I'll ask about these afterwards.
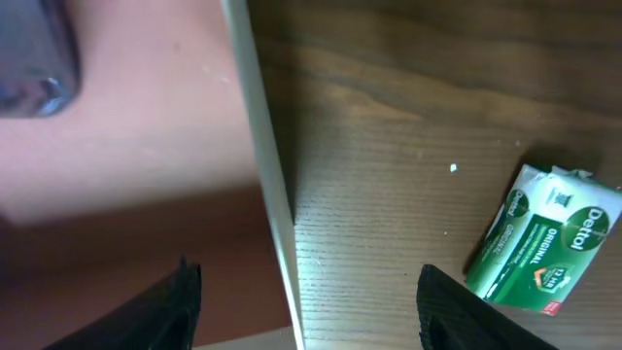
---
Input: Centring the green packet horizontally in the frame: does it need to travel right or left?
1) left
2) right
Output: 1
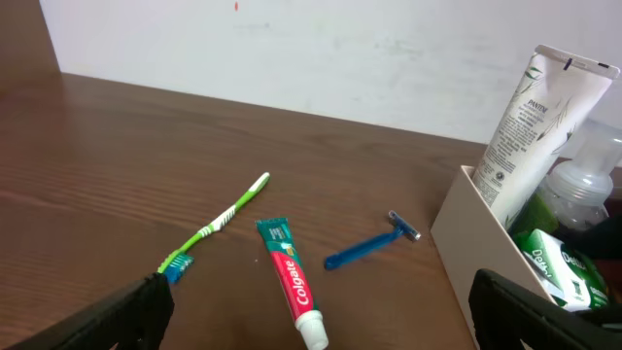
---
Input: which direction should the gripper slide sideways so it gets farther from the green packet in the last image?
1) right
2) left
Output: 2
